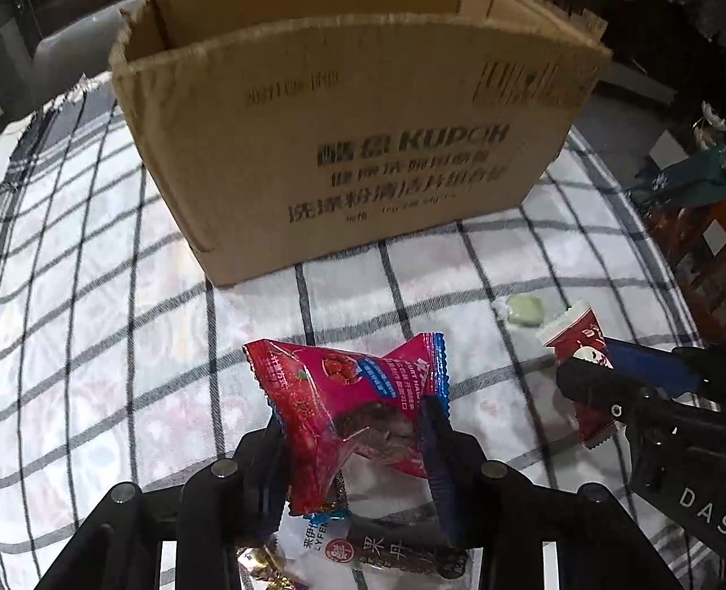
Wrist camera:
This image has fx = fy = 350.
What is the true 3D distance from pixel (308, 464) to pixel (174, 444)? Roughly 4.6 inches
Camera-to-pixel (107, 200) range? Roughly 9.3 inches
Is pixel (129, 297) nearer than 20 inches to the camera or not? Yes
Is pixel (542, 263) out past 20 inches from the camera? No
How far does pixel (308, 464) lie from the point of view of this shot? Roughly 3.7 inches
